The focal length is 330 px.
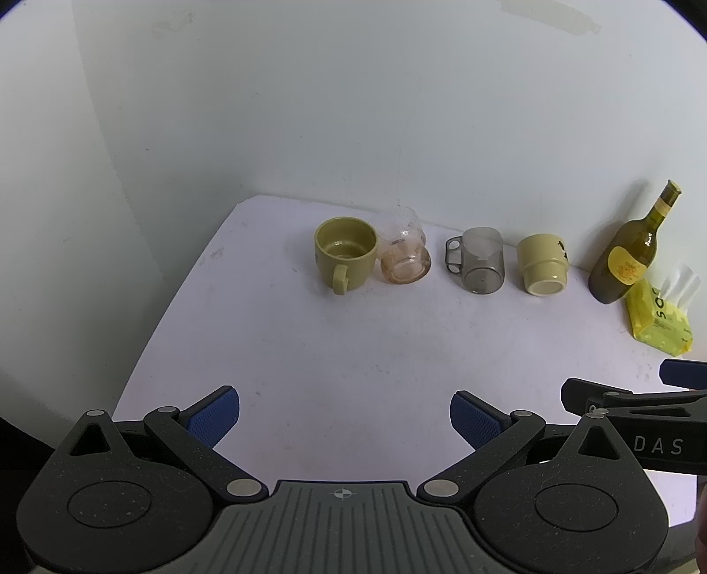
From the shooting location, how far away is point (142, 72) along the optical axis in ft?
1.452

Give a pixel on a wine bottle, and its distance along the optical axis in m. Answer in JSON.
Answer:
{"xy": [628, 256], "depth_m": 0.415}

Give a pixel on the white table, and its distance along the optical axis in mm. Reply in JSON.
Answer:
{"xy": [354, 353], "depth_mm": 448}

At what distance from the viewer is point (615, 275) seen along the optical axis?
446 mm

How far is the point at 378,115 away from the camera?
0.464 metres

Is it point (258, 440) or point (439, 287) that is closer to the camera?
point (258, 440)

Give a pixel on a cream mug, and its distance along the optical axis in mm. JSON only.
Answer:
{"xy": [542, 265], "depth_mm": 467}

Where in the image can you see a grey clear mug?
(480, 261)

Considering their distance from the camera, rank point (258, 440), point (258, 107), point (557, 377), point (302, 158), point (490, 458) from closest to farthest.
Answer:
point (490, 458), point (258, 440), point (557, 377), point (258, 107), point (302, 158)

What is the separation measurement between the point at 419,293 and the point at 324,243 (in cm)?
16.7

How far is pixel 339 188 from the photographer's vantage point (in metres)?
0.591

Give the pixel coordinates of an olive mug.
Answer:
[345, 254]

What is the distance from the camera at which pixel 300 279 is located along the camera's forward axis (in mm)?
522

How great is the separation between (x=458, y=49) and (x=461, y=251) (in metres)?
0.328

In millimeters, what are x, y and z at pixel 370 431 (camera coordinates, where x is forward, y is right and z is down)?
(385, 29, 150)

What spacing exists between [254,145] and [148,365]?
1.414ft

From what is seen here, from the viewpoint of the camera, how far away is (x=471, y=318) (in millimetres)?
492

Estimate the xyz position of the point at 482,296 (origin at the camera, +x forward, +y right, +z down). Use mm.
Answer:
(518, 226, -18)

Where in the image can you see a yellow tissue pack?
(661,318)

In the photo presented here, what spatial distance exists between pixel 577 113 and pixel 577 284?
34.5 centimetres

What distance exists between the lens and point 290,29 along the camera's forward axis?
36.7cm

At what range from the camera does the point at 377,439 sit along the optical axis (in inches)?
14.89

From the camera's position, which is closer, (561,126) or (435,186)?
(561,126)
